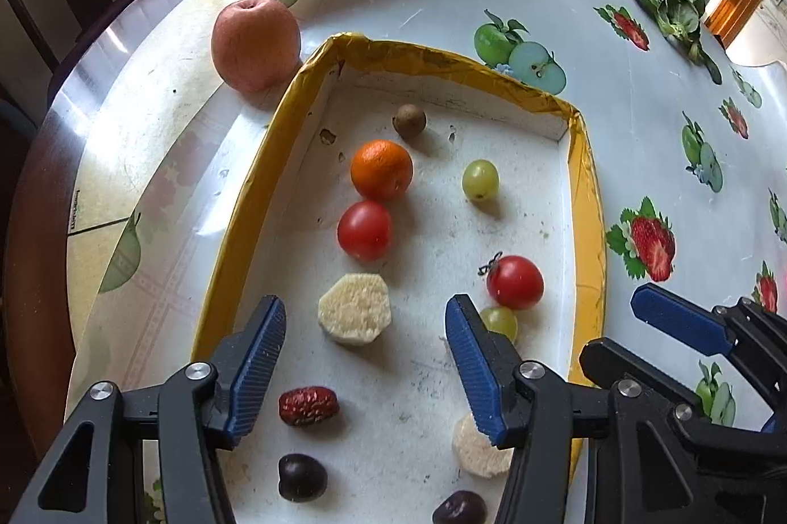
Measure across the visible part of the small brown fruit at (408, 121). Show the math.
Actual size ≈ 2.2 cm
Endpoints: (397, 133), (422, 109)
Apparent size = sqrt((422 - 397)^2 + (133 - 109)^2) = 35 px
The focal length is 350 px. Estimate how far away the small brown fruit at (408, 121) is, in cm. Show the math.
Depth = focal length * actual size / apparent size = 350 * 2.2 / 35 = 22.0 cm
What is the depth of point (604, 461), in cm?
5.0
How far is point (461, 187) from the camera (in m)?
0.220
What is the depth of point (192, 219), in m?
0.207
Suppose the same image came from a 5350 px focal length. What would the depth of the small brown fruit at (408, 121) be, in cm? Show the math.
Depth = focal length * actual size / apparent size = 5350 * 2.2 / 35 = 336.3 cm
